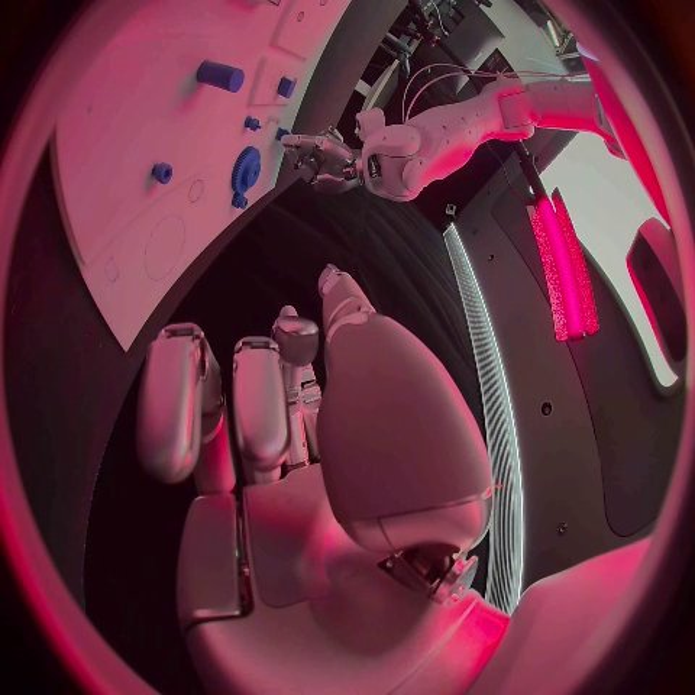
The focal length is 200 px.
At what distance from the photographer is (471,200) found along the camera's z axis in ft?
8.038

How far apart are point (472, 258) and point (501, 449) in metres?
1.897

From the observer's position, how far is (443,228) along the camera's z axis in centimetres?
287.8

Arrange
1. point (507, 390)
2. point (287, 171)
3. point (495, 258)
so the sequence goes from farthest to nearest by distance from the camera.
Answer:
point (495, 258) → point (507, 390) → point (287, 171)

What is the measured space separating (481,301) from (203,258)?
2.193 meters

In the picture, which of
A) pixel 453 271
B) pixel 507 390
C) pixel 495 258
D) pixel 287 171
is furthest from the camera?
pixel 453 271

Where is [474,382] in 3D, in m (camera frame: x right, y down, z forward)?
(0.992, 0.214, 1.268)

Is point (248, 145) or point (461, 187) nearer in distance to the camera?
point (248, 145)

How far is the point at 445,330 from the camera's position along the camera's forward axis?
4.090 ft

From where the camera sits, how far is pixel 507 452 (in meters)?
0.946

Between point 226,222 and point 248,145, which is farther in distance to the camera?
point 226,222

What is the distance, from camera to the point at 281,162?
0.351m

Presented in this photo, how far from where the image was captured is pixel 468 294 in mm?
1890

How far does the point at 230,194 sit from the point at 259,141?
8.2 centimetres

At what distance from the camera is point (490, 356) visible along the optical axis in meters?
1.378

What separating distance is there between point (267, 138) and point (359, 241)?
85.5 cm

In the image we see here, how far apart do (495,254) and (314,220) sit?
2067 millimetres

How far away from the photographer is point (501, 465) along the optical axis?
3.069 feet

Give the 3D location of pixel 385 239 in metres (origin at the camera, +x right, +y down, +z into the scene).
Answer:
(0.302, -0.598, 1.259)

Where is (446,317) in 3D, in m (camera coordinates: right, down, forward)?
(0.799, -0.182, 1.368)

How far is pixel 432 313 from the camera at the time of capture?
1217 millimetres

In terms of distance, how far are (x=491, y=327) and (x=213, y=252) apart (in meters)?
2.002

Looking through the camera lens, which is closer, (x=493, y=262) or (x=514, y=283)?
(x=514, y=283)
